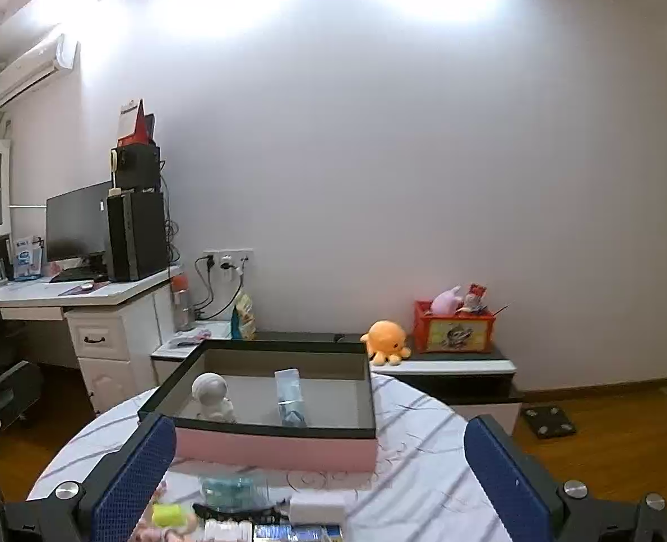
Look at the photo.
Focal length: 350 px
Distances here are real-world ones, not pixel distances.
Operator: Can you measure the point at (x=508, y=478) to the point at (x=290, y=89)?
Robot: 5.3 feet
Operator: Can you measure the point at (x=369, y=177) to the point at (x=381, y=248)?
Robot: 1.0 feet
Operator: Can you measure the point at (x=277, y=53) to the point at (x=413, y=144)?
Robot: 2.5 feet
Operator: Of the point at (x=369, y=177) and the point at (x=508, y=478), which has the smaller depth?
Robot: the point at (x=508, y=478)
Operator: How far back from the lens is the point at (x=148, y=64)?
Robot: 4.6 feet
Operator: depth from camera for the point at (x=277, y=53)
Robot: 4.5 feet
Operator: In this picture, how far from the camera is the point at (x=413, y=144)?
Robot: 4.7 feet
